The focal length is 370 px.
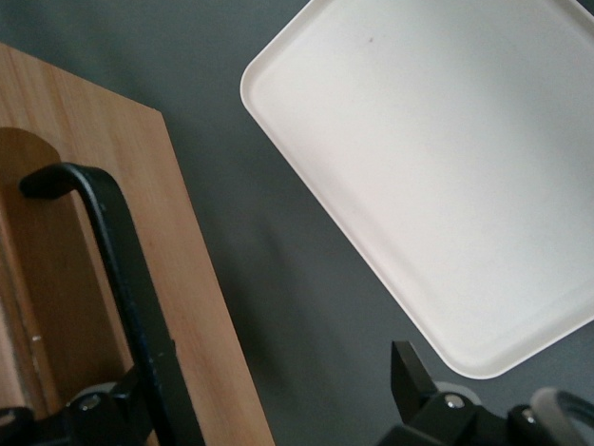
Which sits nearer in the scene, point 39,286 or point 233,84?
point 39,286

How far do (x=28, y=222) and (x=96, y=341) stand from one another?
51 millimetres

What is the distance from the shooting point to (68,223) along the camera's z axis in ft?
0.487

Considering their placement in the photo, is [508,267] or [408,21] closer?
[508,267]

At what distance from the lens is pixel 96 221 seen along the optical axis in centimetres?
11.2

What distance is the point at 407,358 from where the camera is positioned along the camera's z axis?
12.2 centimetres

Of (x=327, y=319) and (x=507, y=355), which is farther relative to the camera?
(x=327, y=319)

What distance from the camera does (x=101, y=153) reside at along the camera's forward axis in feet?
0.655

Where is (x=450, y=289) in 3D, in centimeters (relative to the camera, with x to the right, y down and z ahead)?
(14.2, 6.2, 33.6)

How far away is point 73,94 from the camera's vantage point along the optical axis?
199 millimetres

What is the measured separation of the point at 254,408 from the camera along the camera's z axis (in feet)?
0.750

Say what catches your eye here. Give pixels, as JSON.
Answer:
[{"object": "black wire handle", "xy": [108, 269]}]

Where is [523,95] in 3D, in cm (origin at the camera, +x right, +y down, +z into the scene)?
(19.8, -11.1, 31.3)

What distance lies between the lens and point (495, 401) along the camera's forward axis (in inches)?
12.85

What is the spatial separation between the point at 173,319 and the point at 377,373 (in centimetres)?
24.1

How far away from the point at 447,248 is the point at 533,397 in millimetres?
149

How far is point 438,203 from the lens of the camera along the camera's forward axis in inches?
13.29

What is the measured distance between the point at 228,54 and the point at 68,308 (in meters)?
0.346
